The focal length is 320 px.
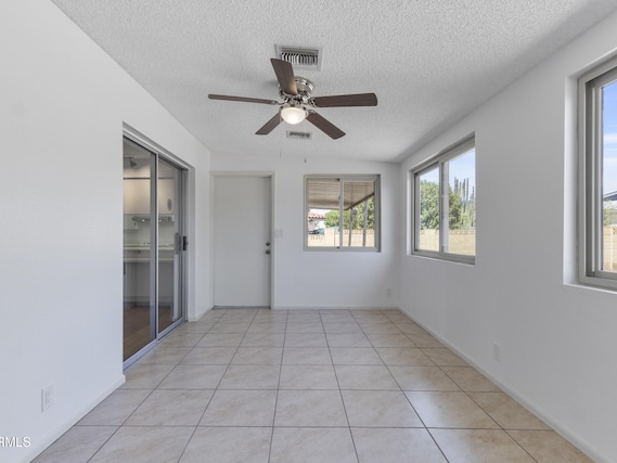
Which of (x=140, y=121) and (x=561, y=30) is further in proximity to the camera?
(x=140, y=121)

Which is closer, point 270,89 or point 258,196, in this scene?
point 270,89

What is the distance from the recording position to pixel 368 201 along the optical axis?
5.22 m

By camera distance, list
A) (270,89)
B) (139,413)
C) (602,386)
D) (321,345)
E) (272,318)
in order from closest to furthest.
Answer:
(602,386)
(139,413)
(270,89)
(321,345)
(272,318)

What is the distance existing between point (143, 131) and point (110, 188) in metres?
0.72

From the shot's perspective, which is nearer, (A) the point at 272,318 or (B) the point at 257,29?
(B) the point at 257,29

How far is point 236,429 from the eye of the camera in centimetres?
193

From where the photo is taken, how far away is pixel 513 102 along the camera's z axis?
8.01ft

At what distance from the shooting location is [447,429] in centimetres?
198

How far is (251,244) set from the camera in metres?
5.11

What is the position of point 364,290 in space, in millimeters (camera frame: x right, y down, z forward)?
(871, 913, 5036)

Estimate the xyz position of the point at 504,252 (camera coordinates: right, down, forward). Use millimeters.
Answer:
(1506, 159, 2518)

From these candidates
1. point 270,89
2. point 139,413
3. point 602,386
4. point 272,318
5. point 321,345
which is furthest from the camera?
point 272,318

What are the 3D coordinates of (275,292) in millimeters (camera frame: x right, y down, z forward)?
(-507, 935, 4937)

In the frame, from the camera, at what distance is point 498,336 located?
2.57m

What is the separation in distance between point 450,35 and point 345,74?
0.73m

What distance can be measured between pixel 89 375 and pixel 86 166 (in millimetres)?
1340

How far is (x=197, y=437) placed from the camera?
1852 mm

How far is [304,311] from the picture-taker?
4824mm

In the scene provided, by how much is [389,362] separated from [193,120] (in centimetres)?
312

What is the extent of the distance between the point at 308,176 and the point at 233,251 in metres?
1.68

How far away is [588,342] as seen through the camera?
179 centimetres

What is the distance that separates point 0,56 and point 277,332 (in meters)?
3.30
